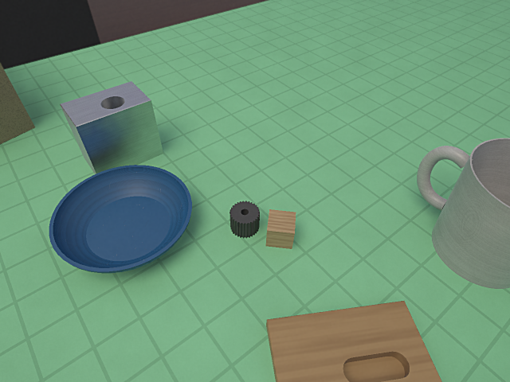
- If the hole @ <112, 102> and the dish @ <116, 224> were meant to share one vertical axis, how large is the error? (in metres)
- Around 0.088 metres
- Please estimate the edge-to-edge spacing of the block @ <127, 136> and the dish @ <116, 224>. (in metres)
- Around 0.014 metres
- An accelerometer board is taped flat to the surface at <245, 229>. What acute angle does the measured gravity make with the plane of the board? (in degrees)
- Around 1°
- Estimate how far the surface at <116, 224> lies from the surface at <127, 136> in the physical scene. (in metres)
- Around 0.078 metres
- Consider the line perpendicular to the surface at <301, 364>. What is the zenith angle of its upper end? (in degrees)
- Around 0°
